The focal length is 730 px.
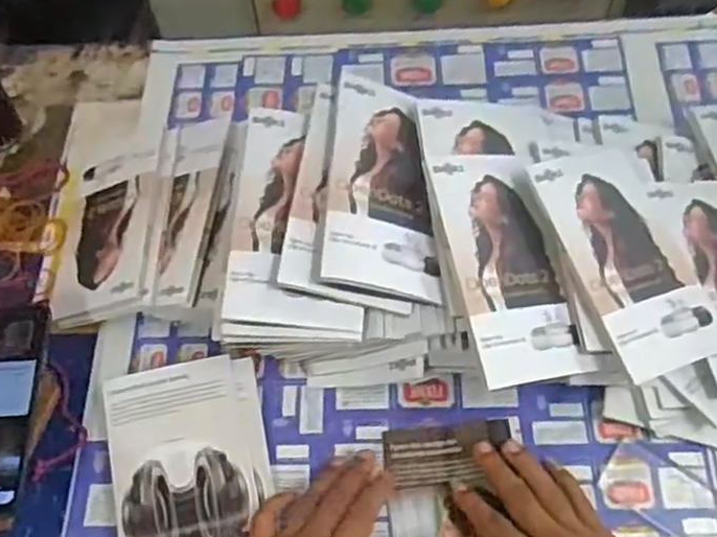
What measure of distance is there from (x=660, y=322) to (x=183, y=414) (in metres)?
0.36

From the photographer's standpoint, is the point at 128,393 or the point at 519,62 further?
the point at 519,62

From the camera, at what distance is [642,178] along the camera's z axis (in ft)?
1.97

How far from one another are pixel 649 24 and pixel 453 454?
49.1cm

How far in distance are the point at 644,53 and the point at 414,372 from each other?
423 mm

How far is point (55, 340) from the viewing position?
0.60 meters

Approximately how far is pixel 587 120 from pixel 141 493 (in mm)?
489

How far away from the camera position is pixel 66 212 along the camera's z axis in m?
0.67

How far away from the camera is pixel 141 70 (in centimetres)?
77.0

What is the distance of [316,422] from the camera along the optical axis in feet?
1.86

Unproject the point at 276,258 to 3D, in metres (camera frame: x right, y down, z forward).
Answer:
(-0.060, -0.007, 0.530)

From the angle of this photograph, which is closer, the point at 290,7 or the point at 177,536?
the point at 177,536

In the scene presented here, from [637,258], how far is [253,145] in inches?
12.01

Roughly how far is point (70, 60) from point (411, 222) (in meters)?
0.46

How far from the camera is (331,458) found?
1.805 ft

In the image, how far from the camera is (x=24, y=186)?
0.70 metres

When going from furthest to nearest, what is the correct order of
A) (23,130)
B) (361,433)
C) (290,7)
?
(290,7)
(23,130)
(361,433)

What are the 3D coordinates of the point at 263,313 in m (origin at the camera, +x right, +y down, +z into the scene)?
(-0.068, 0.033, 0.523)

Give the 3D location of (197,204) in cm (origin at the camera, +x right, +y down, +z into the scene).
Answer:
(-13.4, -5.3, 61.0)

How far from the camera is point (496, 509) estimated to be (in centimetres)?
49.9

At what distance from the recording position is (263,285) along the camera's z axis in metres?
0.53

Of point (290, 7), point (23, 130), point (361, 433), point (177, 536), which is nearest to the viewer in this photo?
point (177, 536)

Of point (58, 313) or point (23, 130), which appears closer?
point (58, 313)
